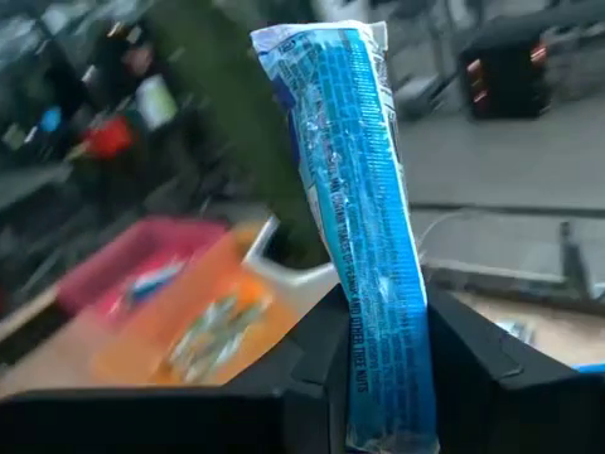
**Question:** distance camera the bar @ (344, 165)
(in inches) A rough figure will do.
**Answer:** ~4 inches

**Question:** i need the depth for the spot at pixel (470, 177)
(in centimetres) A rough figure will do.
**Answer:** ~214 centimetres

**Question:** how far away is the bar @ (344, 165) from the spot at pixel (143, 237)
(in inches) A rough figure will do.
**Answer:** ~30 inches

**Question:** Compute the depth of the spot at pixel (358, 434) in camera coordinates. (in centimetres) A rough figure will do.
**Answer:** ~8 centimetres

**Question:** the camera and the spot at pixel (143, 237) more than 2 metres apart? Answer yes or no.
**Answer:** No

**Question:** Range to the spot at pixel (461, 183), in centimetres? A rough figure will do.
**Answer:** ~211 centimetres

